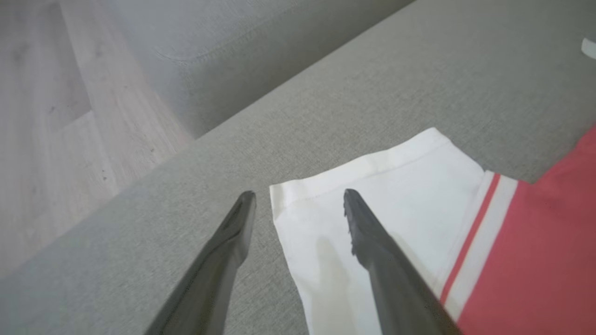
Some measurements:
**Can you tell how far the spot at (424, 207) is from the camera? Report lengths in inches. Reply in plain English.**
5.6 in.

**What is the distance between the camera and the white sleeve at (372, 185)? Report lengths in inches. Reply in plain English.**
Somewhere near 6.1 in.

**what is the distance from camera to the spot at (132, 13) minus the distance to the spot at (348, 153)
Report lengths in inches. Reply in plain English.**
Roughly 8.4 in farther from the camera.

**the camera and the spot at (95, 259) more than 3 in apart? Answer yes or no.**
Yes

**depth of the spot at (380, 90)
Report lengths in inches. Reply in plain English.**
7.9 in from the camera.

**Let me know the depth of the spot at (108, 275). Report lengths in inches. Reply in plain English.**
About 6.5 in from the camera.

